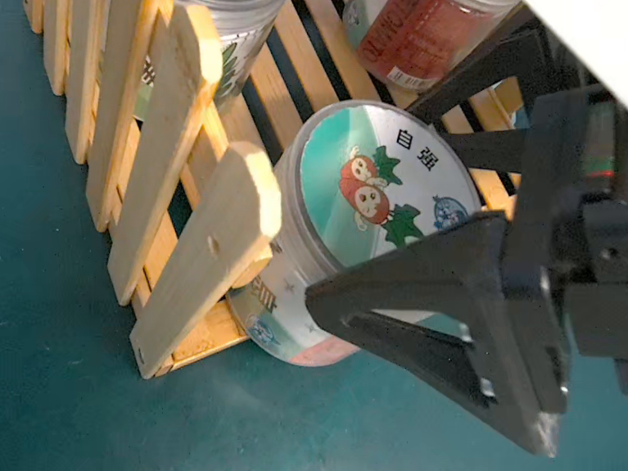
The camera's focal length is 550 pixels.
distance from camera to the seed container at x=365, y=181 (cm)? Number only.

19.5

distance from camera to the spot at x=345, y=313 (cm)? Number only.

17.8

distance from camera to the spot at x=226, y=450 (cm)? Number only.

25.1

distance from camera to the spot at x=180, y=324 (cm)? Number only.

18.0

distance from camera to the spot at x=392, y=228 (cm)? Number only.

19.2

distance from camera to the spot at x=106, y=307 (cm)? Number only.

24.9

